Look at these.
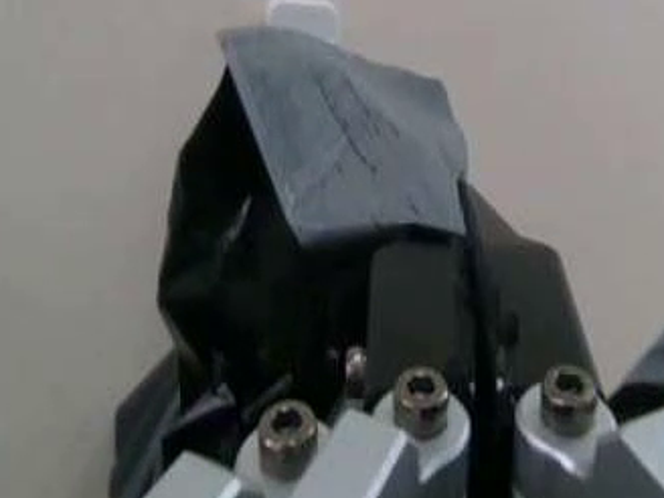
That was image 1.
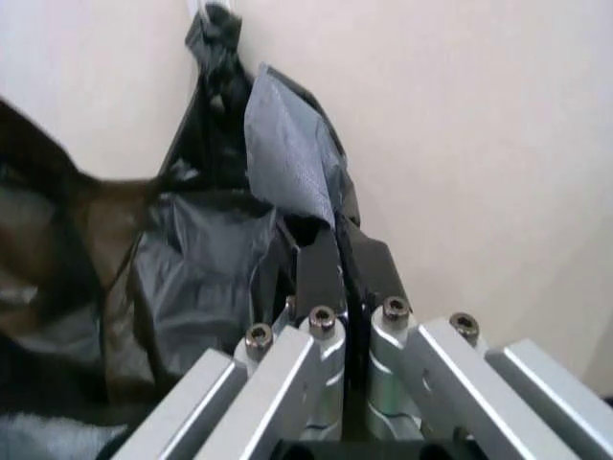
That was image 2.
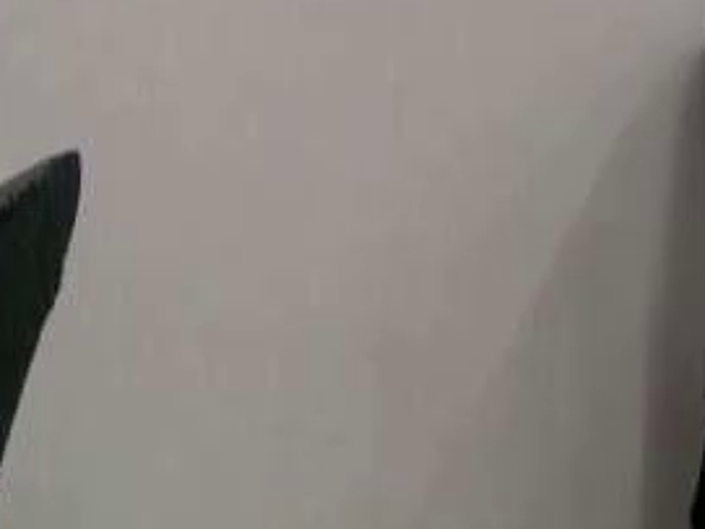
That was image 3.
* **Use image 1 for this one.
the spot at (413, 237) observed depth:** 12.7 centimetres.
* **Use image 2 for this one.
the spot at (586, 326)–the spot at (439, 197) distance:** 28.0 centimetres.
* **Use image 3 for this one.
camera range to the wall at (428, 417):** 41.8 centimetres.
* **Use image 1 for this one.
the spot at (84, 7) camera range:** 37.7 centimetres.
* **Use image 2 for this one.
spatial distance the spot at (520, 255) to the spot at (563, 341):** 13.8 centimetres.
